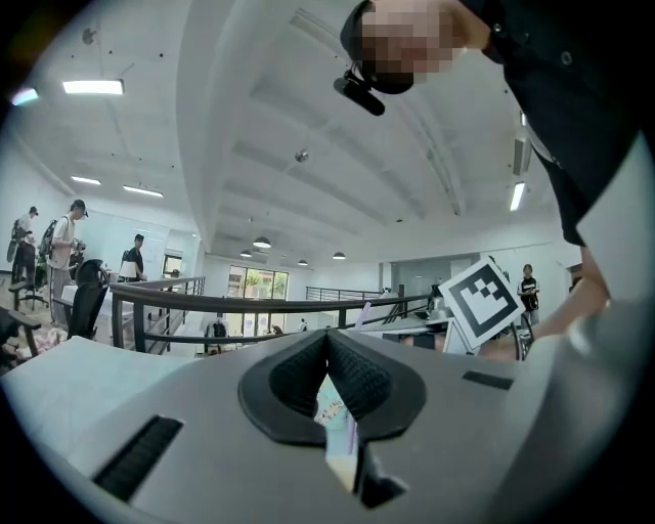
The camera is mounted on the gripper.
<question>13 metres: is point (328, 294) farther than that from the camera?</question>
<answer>no</answer>
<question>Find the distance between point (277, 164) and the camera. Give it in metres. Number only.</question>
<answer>3.2</answer>
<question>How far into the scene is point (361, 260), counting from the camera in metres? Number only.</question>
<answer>6.4</answer>
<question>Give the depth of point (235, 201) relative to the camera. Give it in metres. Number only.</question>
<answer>4.5</answer>
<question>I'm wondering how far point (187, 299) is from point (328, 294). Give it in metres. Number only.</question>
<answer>6.3</answer>
